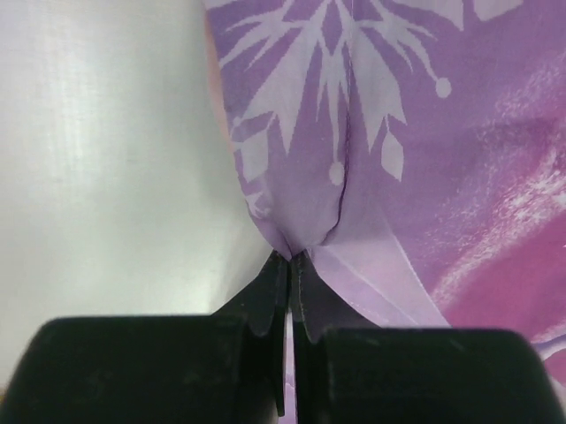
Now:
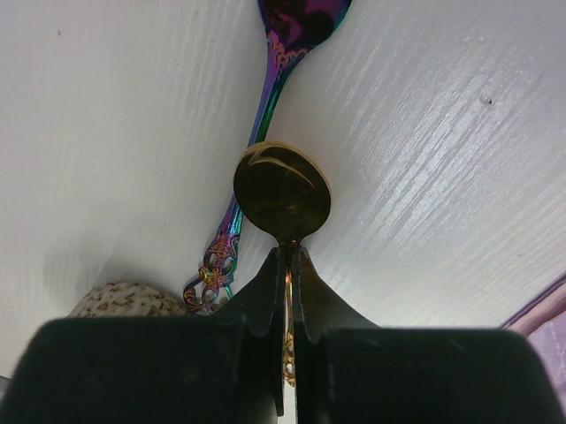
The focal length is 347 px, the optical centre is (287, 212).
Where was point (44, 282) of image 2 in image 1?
out of view
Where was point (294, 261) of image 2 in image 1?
on the gripper
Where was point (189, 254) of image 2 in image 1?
out of view
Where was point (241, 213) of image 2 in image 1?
out of view
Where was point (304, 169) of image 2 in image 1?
moved
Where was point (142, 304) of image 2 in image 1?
out of view
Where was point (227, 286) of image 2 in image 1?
out of view
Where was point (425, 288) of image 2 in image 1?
[5, 244]
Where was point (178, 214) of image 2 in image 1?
out of view
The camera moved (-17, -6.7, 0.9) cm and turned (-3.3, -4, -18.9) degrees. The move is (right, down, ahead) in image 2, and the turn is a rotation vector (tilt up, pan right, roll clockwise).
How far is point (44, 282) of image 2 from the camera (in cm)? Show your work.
In image 1: out of view, so can't triangulate
Depth ≈ 18.1 cm
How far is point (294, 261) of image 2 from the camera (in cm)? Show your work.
In image 1: it moves with the camera, so can't triangulate
Depth ≈ 12.6 cm
